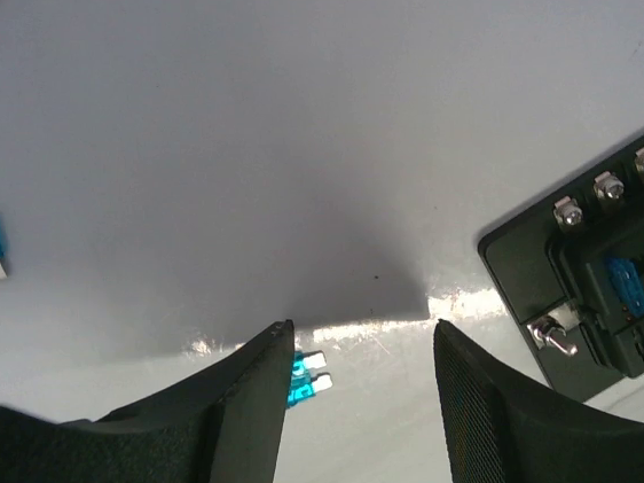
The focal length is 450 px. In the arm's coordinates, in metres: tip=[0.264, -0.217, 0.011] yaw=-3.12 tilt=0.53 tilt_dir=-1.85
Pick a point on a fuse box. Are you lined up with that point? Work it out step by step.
Fuse box: at (615, 287)
Where the gripper would land: (342, 319)
Offset right in the picture ≈ 0.083 m
Offset up in the picture ≈ 0.015 m
Picture right, in the arm's axes = (cos(yaw), sin(yaw)) = (cos(-3.12), sin(-3.12)) = (-1.000, -0.022)
Picture up, in the arm's axes = (-sin(yaw), cos(yaw)) = (0.022, -1.000)
Move = offset right × picture right + offset up × picture up = 0.083 × (-1.000, -0.022) + 0.015 × (0.022, -1.000) = (-0.083, -0.017) m
Target = tip + move = (0.264, -0.217) + (-0.083, -0.017) = (0.181, -0.234) m
Length of the move = √((-0.083)² + (-0.017)²) = 0.085 m
Lined up (within 0.02 m)? 0.085 ≥ 0.02, so no
